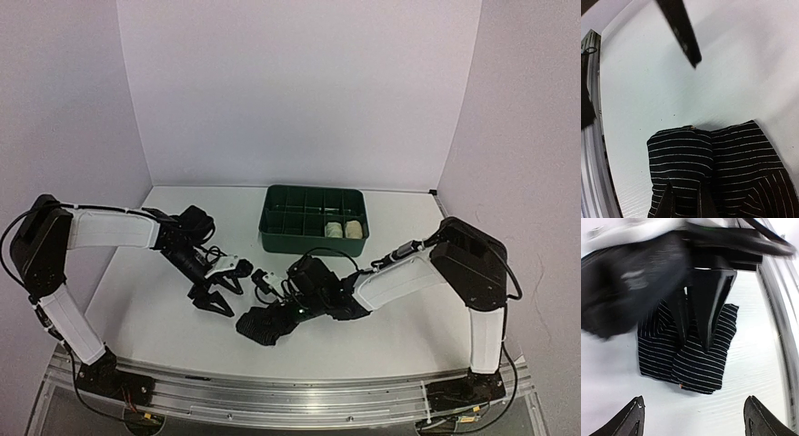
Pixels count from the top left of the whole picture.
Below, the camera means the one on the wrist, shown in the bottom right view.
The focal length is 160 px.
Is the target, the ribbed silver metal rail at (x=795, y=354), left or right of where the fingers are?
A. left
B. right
B. right
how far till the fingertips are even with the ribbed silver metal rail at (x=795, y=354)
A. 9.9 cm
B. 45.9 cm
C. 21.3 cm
A. 9.9 cm
